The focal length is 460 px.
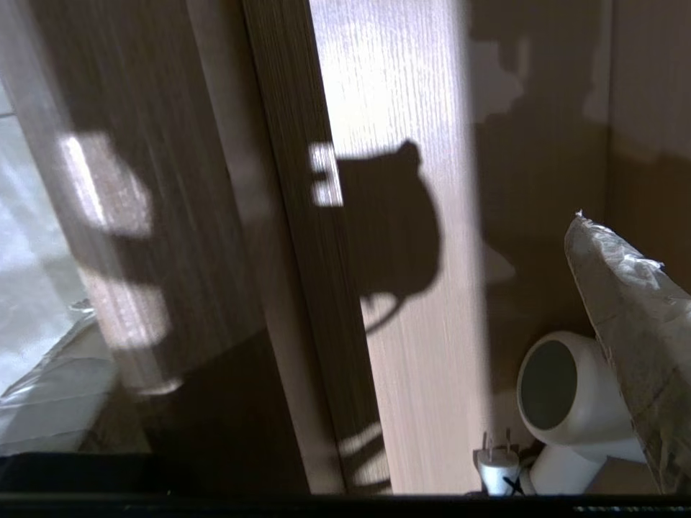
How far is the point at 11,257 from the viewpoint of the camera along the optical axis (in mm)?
491

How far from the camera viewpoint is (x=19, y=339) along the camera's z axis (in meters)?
0.524

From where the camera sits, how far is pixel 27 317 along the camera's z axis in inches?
20.31

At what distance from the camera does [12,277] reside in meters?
0.498

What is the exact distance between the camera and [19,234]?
1.586 feet

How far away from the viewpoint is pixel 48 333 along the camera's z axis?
0.526 m

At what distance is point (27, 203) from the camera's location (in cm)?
47.3

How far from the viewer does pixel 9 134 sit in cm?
45.1
